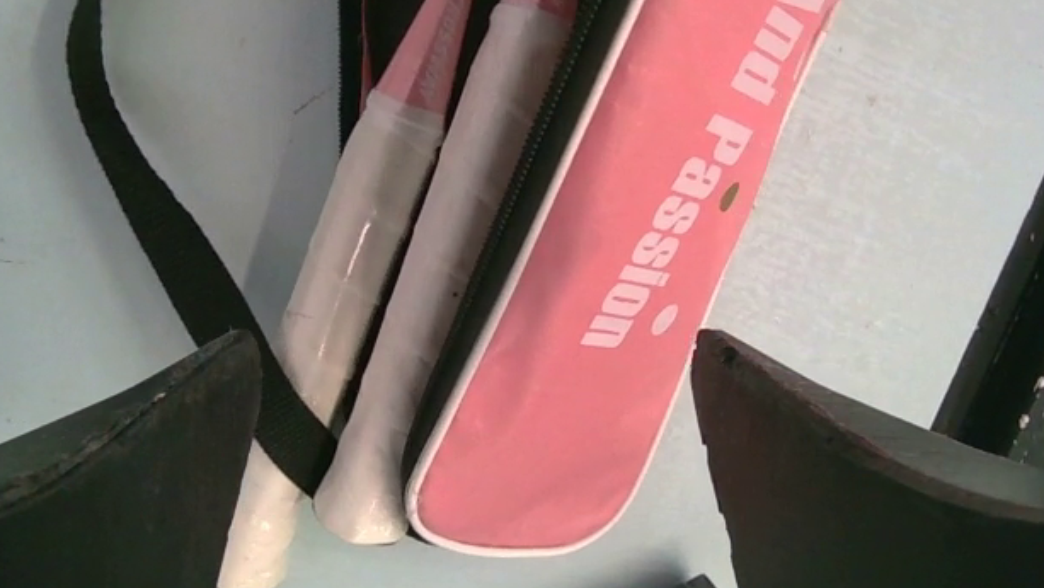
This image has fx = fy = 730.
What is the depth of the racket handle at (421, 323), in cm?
20.7
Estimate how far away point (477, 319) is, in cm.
18.8
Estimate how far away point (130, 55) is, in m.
0.22
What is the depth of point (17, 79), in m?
0.22
